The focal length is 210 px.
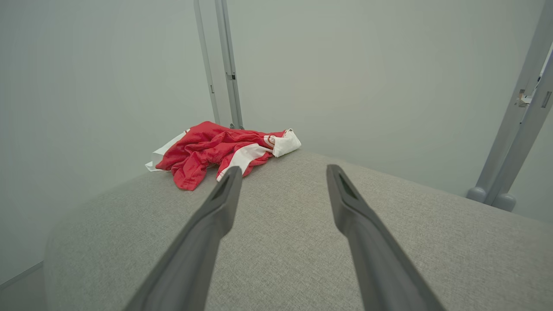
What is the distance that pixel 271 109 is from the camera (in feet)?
3.105

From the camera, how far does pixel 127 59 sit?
67.1 centimetres

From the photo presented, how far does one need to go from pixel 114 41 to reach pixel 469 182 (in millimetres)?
1116

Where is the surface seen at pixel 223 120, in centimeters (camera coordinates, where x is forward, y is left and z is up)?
(107.9, 26.9, 17.6)

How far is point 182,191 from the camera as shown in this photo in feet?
1.273

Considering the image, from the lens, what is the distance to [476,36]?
1.511 feet

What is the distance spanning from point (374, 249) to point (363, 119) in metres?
0.699

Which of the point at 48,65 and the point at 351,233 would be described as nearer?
the point at 351,233

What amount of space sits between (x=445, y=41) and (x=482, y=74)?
116 millimetres

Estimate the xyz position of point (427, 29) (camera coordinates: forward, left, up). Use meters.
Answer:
(0.514, -0.375, 0.313)

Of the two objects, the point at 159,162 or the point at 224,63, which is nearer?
the point at 159,162

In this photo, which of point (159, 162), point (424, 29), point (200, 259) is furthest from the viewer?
point (424, 29)

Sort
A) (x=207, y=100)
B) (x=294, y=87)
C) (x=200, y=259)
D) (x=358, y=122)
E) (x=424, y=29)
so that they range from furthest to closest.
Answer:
(x=207, y=100)
(x=294, y=87)
(x=358, y=122)
(x=424, y=29)
(x=200, y=259)

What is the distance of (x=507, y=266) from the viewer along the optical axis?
0.217 m

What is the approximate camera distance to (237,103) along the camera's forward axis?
1069 mm

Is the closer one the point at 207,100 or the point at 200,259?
the point at 200,259

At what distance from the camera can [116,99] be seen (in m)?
0.673

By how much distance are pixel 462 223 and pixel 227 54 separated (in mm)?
1014

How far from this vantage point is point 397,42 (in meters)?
0.564

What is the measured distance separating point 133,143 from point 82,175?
0.175 m

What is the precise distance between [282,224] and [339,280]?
10.0cm

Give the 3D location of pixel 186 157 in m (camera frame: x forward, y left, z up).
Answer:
(0.430, 0.182, -0.004)

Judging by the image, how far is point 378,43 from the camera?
0.593m
